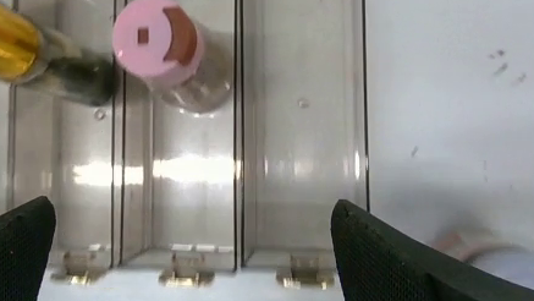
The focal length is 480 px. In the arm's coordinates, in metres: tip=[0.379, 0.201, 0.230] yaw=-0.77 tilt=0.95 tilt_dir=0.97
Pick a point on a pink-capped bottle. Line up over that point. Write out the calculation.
Pink-capped bottle: at (163, 47)
Where the gripper would land: (269, 189)
Error right in the picture ≈ -0.045 m
Error up in the picture ≈ 0.080 m
Picture right, in the arm's axes = (cos(yaw), sin(yaw)) = (cos(-0.77), sin(-0.77)) = (0.718, -0.696)
Picture up, in the arm's axes = (-sin(yaw), cos(yaw)) = (0.696, 0.718)
Move = error right * picture right + error up * picture up = -0.045 * (0.718, -0.696) + 0.080 * (0.696, 0.718) = (0.023, 0.089) m
Target = tip + move = (0.379, 0.201) + (0.023, 0.089) = (0.402, 0.290) m
Length of the move = sqrt(0.023^2 + 0.089^2) = 0.092 m
Lined up already (within 0.02 m)? 0.092 >= 0.02, so no
